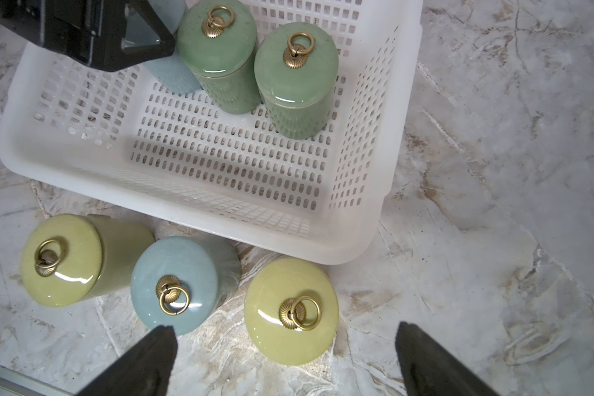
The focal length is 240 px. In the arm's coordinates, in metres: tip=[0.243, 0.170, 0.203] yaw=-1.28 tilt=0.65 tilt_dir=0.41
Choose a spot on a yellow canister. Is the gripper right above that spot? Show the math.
Yellow canister: pixel (291, 284)
Where the gripper would land: (299, 294)
Error right in the image ≈ -0.007 m
Error up in the image ≈ 0.005 m
Image right, in the arm's axes = (cos(yaw), sin(yaw)) = (cos(-1.28), sin(-1.28)) = (0.287, -0.958)
Image up, in the arm's axes = (-sin(yaw), cos(yaw)) = (0.958, 0.287)
Move = error right * image right + error up * image up = -0.007 * (0.287, -0.958) + 0.005 * (0.958, 0.287) = (0.003, 0.008) m
New position = tip + move = (0.243, 0.170) + (0.003, 0.008) = (0.246, 0.178) m
Length of the move = sqrt(0.003^2 + 0.008^2) = 0.009 m
Lined up (within 0.02 m)? 0.009 < 0.02, so yes
